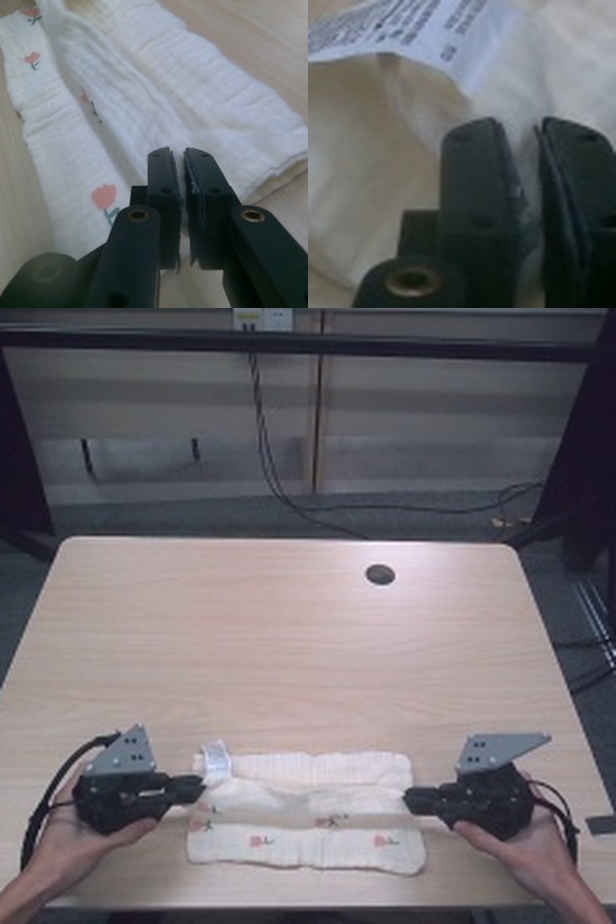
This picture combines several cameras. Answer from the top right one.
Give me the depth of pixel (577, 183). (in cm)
8.8 centimetres.
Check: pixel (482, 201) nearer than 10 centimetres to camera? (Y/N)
Y.
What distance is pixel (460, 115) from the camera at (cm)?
11.1 centimetres.
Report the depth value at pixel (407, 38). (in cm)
11.2 centimetres.
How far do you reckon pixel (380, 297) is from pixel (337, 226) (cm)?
5.7 centimetres.
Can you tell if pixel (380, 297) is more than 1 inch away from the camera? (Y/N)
Y.
